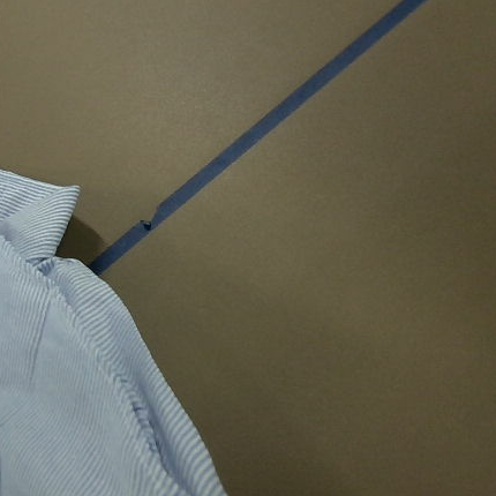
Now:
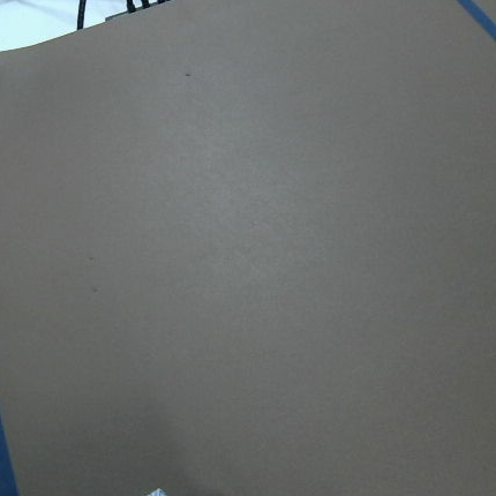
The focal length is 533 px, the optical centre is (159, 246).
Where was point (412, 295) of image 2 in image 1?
[171, 10]
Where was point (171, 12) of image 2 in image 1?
out of view
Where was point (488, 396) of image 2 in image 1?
[234, 50]
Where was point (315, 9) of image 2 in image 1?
out of view
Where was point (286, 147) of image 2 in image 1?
out of view
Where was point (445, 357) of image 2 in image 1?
[200, 38]
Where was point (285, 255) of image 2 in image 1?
[76, 24]
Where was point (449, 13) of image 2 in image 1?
out of view
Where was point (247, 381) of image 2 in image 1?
[62, 115]
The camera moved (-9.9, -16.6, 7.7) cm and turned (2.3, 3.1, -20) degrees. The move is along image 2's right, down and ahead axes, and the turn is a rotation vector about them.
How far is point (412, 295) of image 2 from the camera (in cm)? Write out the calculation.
Match in image 1: (171, 10)
Lens distortion: small
Corrected for the turn = (171, 10) rotated by (-2.3, -3.1, 20) degrees = (218, 49)
Parallax in y = 49 - 295 = -246 px
Pixels from centre = 49 - 246 = -197 px
Depth = (focal length · move down - pixels from centre · move ahead) / parallax = (533 · (-16.6) - (-197) · 7.7) / (-246) = (-8847.8 - (-1516.9)) / (-246) = -7330.9 / (-246) = 29.8 cm
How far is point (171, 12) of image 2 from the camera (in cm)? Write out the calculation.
Match in image 1: out of view, so can't triangulate
Estimated depth ≈ 41.6 cm
